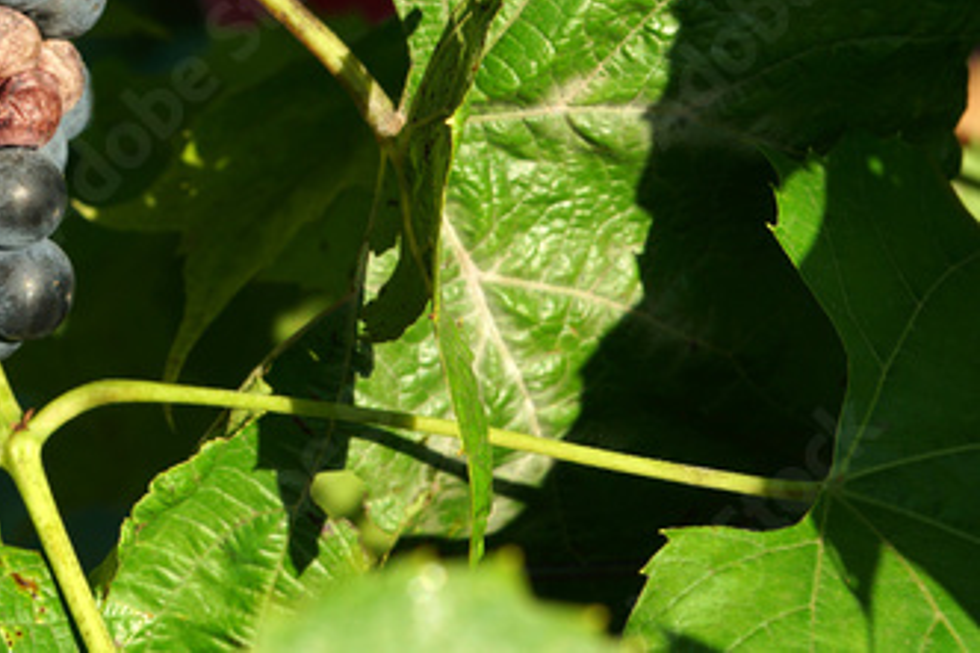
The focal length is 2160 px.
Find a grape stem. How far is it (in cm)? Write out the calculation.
Position in the image: (402, 421)
Edge pixels: (42, 409), (822, 486)
Size in the image = √((822 − 42)² + (486 − 409)²) = 784 px
True size ≈ 12.3 cm
Depth = focal length × true size / size in the image = 2160 × 12.3 / 784 = 33.9 cm
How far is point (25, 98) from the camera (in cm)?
32.7
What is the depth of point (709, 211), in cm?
37.6
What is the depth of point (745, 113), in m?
0.370
